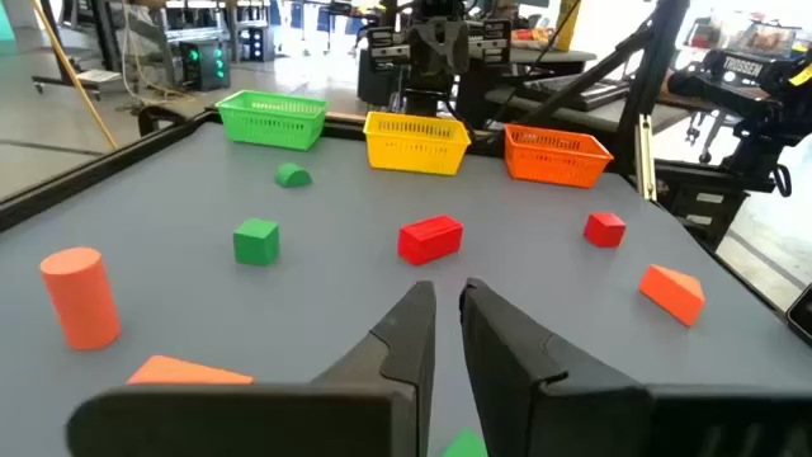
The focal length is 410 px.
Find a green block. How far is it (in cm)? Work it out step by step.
Position in the image: (258, 232)
Edges: (256, 218), (256, 264)
Apparent size = 264 - 218 = 46 px
Actual size ≈ 4.1 cm
Depth = focal length * actual size / apparent size = 410 * 4.1 / 46 = 36.5 cm
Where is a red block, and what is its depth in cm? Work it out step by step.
Position in the image: (429, 239)
Edges: (398, 249), (463, 229)
Apparent size = sqrt((463 - 398)^2 + (249 - 229)^2) = 68 px
Actual size ≈ 6.8 cm
Depth = focal length * actual size / apparent size = 410 * 6.8 / 68 = 41.0 cm
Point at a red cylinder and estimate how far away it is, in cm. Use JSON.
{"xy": [71, 268], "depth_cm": 24.2}
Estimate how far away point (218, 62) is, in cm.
455.7
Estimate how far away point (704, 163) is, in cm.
76.8
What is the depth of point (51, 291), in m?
0.243
